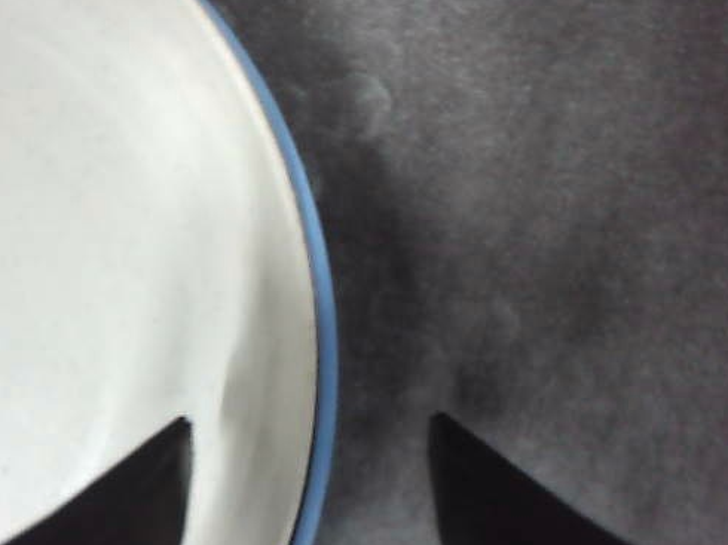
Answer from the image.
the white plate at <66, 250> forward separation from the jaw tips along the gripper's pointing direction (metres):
0.034
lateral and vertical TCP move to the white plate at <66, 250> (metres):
0.053 left / 0.025 up
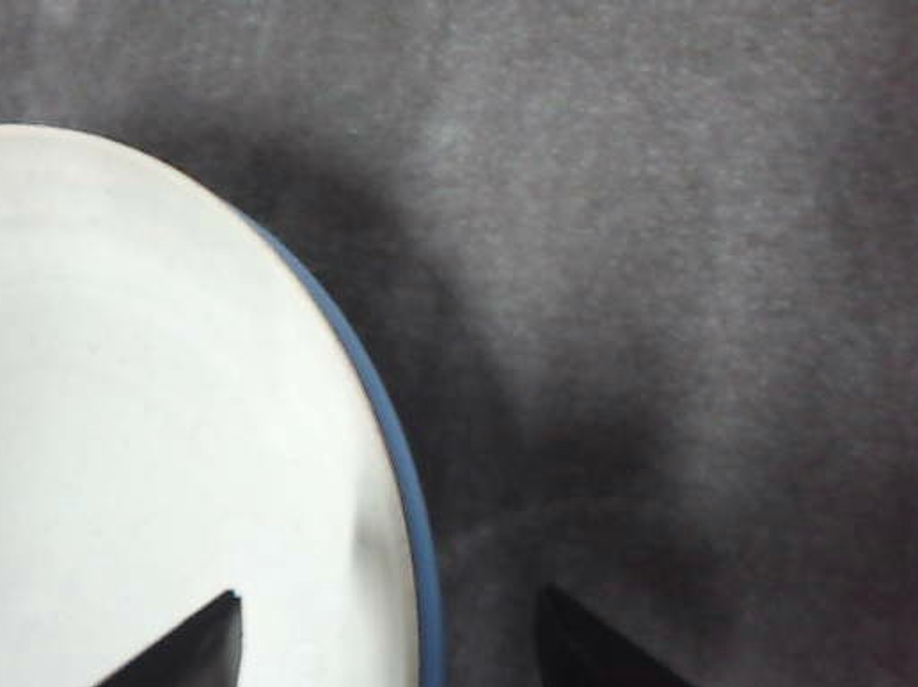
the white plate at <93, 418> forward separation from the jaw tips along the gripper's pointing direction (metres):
0.060
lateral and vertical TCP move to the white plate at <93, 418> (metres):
0.065 left / 0.010 up
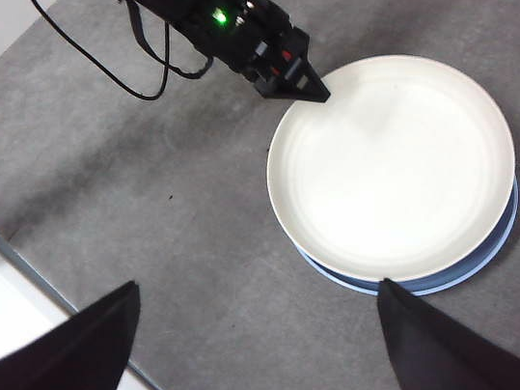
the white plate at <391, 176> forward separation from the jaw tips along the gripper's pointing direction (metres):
0.268
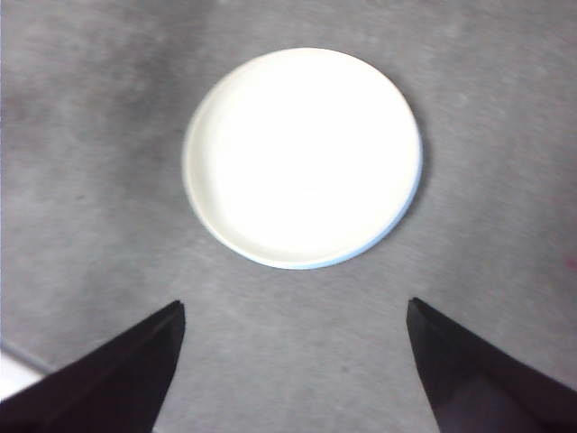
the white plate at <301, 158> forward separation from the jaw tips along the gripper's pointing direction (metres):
0.274
